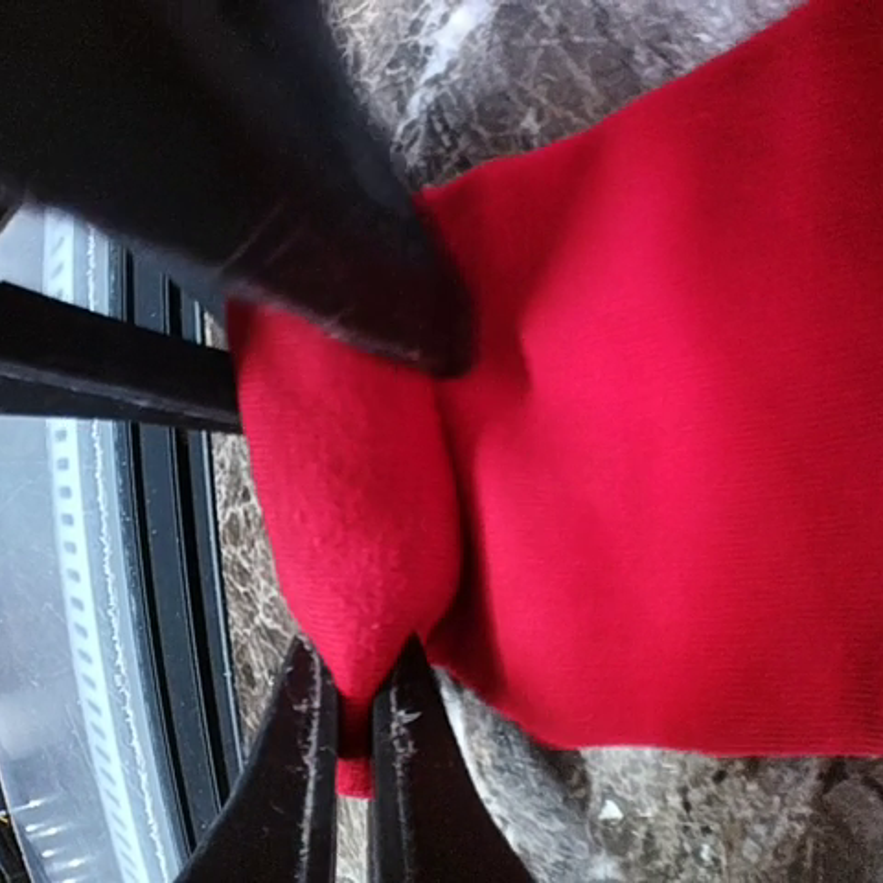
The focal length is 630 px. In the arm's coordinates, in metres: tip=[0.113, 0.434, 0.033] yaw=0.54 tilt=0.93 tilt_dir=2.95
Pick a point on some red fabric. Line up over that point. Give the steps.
Red fabric: at (668, 528)
Spot straight below the gripper: (424, 641)
Offset right in the picture ~ 0.035 m
Offset up in the picture ~ 0.020 m
Picture right, in the arm's axes = (cos(yaw), sin(yaw)) = (cos(0.54), sin(0.54)) = (0.858, 0.514)
Picture up, in the arm's axes = (-sin(yaw), cos(yaw)) = (-0.514, 0.858)
Move = offset right * picture right + offset up * picture up = 0.035 * (0.858, 0.514) + 0.020 * (-0.514, 0.858) = (0.020, 0.035) m
Target = tip + move = (0.113, 0.434) + (0.020, 0.035) = (0.133, 0.469) m
Distance to move = sqrt(0.020**2 + 0.035**2) = 0.040 m
Lined up to begin with (within 0.02 m)? 0.040 >= 0.02, so no
